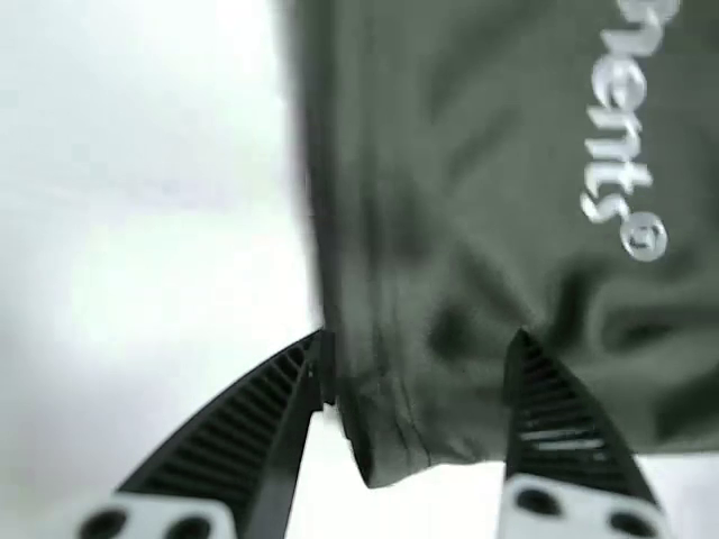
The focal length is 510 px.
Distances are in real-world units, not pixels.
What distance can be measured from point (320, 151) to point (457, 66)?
49 mm

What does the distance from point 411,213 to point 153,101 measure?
0.092 meters

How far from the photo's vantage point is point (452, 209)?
164mm

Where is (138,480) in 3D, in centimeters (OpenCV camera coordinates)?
(-3.5, 3.3, 8.1)

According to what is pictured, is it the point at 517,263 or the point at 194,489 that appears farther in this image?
the point at 517,263

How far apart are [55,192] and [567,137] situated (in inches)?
6.74

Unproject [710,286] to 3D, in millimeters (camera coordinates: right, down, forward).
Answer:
(114, 6, 166)

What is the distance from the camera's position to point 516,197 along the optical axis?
0.544 feet

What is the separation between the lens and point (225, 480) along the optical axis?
0.083 m

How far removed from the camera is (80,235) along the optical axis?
0.586 feet

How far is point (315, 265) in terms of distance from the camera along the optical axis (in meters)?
0.176

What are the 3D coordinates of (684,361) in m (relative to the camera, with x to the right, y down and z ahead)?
(0.109, 0.031, 0.171)

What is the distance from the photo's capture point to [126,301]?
0.600 ft

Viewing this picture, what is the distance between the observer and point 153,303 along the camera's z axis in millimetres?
182

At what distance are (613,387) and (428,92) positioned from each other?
0.114m

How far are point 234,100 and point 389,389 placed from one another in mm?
108

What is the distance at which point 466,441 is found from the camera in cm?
17.6

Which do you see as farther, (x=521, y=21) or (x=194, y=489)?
(x=521, y=21)

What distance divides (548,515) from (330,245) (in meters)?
0.114

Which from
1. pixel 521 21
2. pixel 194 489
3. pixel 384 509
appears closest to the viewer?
pixel 194 489

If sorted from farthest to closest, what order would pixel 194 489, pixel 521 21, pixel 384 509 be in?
1. pixel 384 509
2. pixel 521 21
3. pixel 194 489

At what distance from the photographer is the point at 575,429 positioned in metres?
0.092
